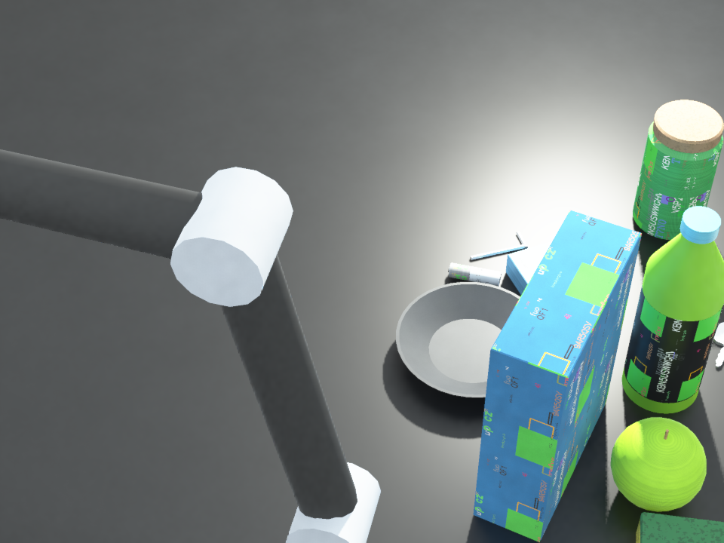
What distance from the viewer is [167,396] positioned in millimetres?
1192

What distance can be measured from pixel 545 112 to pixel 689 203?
24.3 cm

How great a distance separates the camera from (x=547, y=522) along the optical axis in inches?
42.69

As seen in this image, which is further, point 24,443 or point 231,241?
point 24,443

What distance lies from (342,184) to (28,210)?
625 millimetres

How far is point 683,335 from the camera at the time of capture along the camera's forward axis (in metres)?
1.10

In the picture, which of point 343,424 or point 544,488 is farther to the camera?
point 343,424

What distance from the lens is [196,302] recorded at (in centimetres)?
127.1

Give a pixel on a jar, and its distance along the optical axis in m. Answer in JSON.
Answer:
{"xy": [677, 166], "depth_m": 1.251}

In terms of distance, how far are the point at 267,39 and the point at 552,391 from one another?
29.75 inches

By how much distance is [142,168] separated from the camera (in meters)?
1.41

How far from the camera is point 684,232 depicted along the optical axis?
1.05 meters

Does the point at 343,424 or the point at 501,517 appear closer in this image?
the point at 501,517

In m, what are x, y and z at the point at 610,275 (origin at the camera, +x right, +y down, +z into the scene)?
(0.188, 0.003, 0.998)

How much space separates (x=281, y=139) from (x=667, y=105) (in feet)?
1.37

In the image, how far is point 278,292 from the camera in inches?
30.56

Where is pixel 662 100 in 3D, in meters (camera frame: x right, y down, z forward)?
(0.338, -0.192, 1.482)

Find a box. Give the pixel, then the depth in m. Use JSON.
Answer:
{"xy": [553, 372], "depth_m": 0.934}

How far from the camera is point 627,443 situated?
107.9 centimetres
